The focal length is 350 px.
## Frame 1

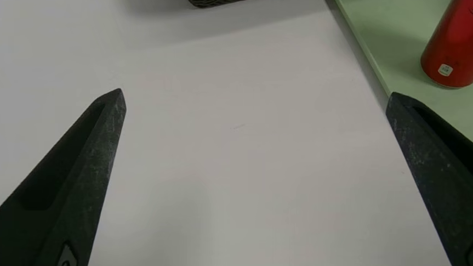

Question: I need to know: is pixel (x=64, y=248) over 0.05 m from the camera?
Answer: Yes

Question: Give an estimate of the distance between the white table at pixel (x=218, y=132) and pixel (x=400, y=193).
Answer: 0.171 m

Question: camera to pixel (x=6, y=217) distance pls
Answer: 0.073 m

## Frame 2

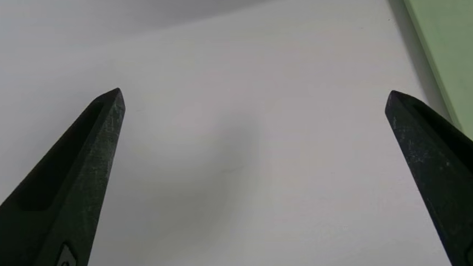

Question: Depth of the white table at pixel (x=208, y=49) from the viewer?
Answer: 0.278 m

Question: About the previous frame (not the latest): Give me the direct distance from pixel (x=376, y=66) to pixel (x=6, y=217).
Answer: 0.348 m

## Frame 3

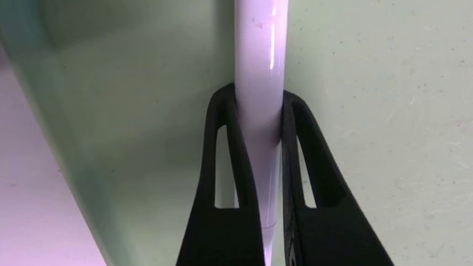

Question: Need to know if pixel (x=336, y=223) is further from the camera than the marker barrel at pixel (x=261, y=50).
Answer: No

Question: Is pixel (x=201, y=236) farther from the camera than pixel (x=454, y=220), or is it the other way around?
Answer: Pixel (x=454, y=220)

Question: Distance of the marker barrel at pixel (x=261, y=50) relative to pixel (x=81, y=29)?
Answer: 0.064 m

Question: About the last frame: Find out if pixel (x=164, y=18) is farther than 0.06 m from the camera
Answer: Yes

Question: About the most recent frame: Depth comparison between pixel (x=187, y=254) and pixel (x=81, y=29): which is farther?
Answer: Pixel (x=81, y=29)

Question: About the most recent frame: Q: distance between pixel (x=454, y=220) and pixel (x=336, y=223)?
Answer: 0.082 m

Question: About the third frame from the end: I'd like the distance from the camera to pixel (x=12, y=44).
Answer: 0.423 m

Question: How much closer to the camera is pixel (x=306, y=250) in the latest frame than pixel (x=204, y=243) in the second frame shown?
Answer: 0.154 m

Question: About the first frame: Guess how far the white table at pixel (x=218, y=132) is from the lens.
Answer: 0.346 m

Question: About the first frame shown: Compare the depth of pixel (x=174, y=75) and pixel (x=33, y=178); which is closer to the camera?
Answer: Pixel (x=33, y=178)

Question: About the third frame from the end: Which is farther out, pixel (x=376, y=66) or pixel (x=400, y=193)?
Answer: Pixel (x=376, y=66)

